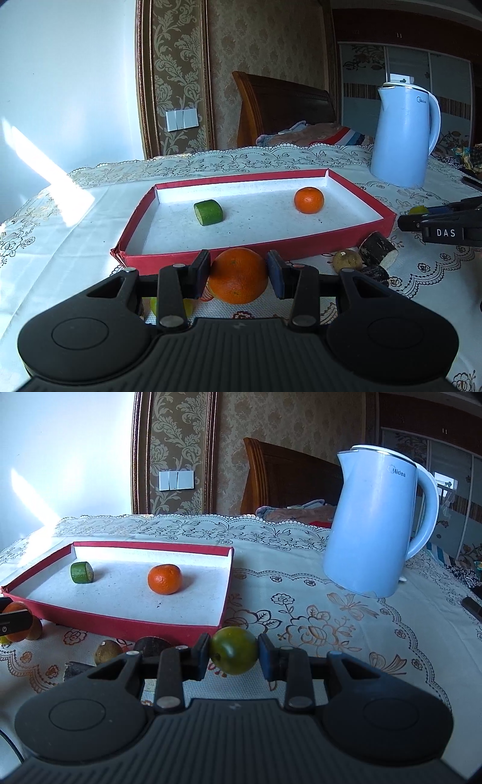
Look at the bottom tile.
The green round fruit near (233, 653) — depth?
Approximately 12.6 centimeters
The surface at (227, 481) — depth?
Approximately 119.5 centimeters
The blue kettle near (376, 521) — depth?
Approximately 28.1 centimeters
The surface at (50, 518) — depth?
Approximately 72.4 centimeters
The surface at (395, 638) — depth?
Approximately 22.3 centimeters
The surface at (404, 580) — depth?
Approximately 35.4 centimeters
